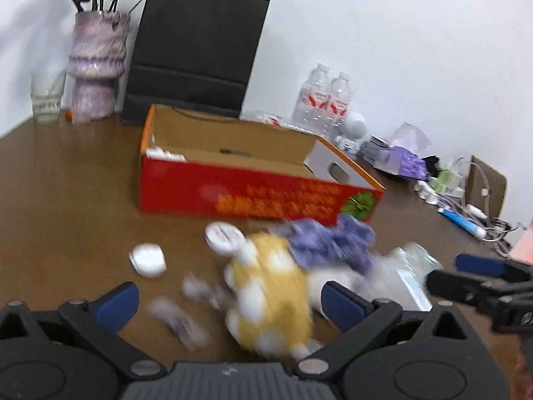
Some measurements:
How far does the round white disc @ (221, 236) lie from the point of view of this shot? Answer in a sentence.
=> The camera is separated from the round white disc @ (221, 236) by 30.1cm.
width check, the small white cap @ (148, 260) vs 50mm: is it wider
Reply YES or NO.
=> NO
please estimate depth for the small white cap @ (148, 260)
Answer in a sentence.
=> From where the picture was taken, the small white cap @ (148, 260) is about 24.2cm away.
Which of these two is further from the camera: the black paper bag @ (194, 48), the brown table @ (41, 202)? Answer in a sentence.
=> Seen from the camera, of the black paper bag @ (194, 48) and the brown table @ (41, 202) the further one is the black paper bag.
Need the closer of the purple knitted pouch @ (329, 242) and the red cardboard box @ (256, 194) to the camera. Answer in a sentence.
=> In this photo, of the purple knitted pouch @ (329, 242) and the red cardboard box @ (256, 194), the one closer to the camera is the purple knitted pouch.
